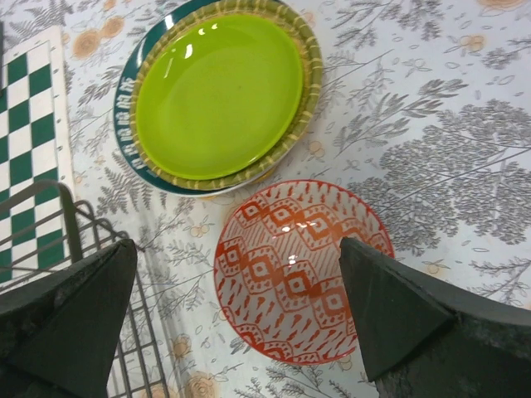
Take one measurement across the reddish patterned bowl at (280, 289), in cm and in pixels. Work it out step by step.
Actual span ≈ 11.7 cm
Opposite edges: (262, 352), (332, 185)
Span in pixels = √((332 − 262)² + (352 − 185)²) = 181 px
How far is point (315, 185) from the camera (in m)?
0.240
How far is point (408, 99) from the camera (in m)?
0.285
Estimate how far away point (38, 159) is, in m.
0.416
